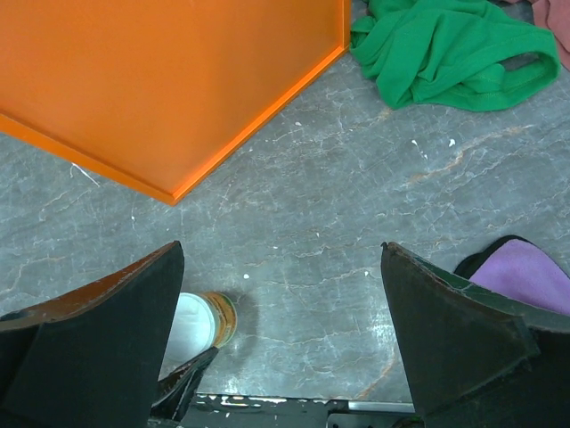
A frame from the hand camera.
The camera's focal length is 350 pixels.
> Which of these two is further from the camera: the spot at pixel (98, 64), the spot at pixel (189, 102)? Answer in a sentence.
Looking at the spot at pixel (98, 64) and the spot at pixel (189, 102), the one further back is the spot at pixel (189, 102).
> How much distance separates the camera from the spot at pixel (82, 369)? Answer in a sentence.
The spot at pixel (82, 369) sits 76 millimetres from the camera.
> How far back from the lens is the spot at pixel (464, 304)? Answer in a sentence.
The range from the camera to the spot at pixel (464, 304) is 83 millimetres.
> Depth to the spot at pixel (259, 193), please. Answer in a sentence.
The distance from the camera to the spot at pixel (259, 193) is 486 millimetres.
> Tell me the depth offset from the spot at pixel (427, 108) to the spot at pixel (14, 234). Answer in a sentence.
The depth of the spot at pixel (14, 234) exceeds that of the spot at pixel (427, 108) by 75 millimetres.
> How far are the spot at pixel (14, 234) and the spot at pixel (189, 102) from each other? Answer in a sentence.
The distance from the spot at pixel (14, 234) to the spot at pixel (189, 102) is 399 millimetres.
